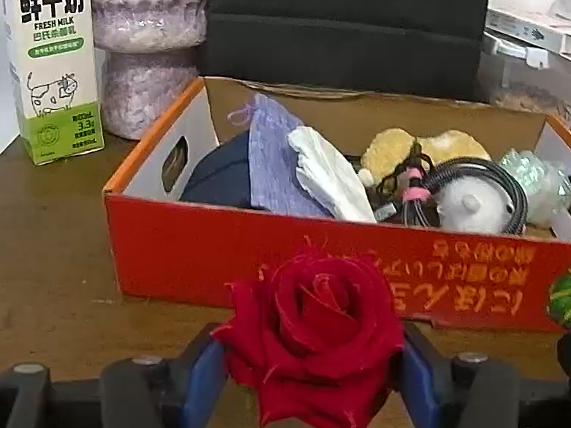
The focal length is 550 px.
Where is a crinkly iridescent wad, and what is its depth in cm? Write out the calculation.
Pixel: (536, 175)
Edge pixels: (523, 150), (556, 218)
Size in the image = √((556 - 523)² + (218 - 150)²) = 76 px
Physical size ≈ 5.9 cm
Distance = focal length · physical size / size in the image = 550 · 5.9 / 76 = 42.7 cm
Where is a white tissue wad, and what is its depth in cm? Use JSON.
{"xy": [330, 172], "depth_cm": 36.0}
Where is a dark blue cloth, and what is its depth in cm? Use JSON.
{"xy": [216, 178], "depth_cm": 36.2}
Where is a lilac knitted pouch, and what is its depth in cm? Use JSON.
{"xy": [273, 162], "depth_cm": 37.1}
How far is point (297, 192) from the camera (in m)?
0.35
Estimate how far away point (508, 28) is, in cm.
50.8
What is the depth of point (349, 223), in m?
0.28
